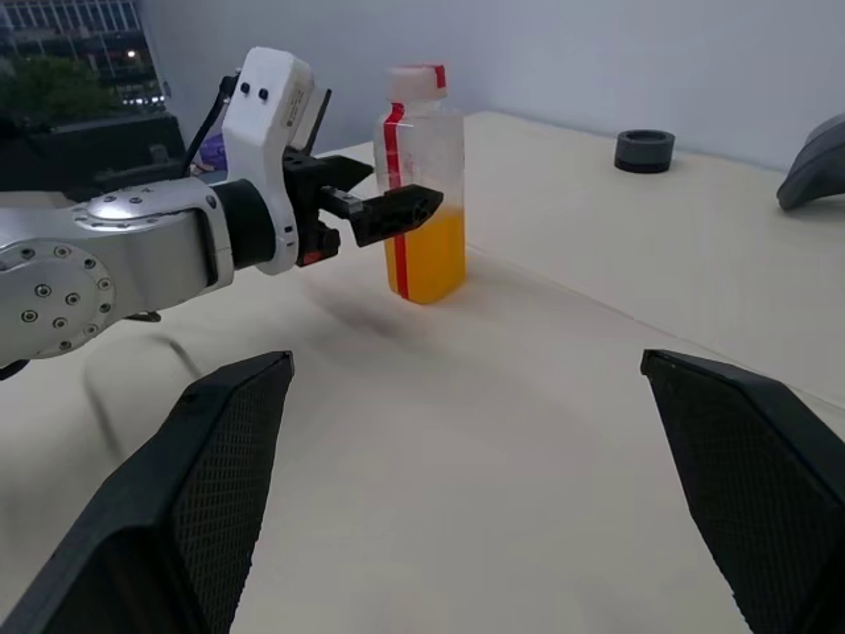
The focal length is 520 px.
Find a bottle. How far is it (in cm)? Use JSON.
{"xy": [417, 135], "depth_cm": 32.4}
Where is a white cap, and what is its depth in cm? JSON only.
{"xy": [420, 82], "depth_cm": 32.3}
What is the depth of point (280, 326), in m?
0.375
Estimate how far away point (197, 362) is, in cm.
34.4
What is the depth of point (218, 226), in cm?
27.1
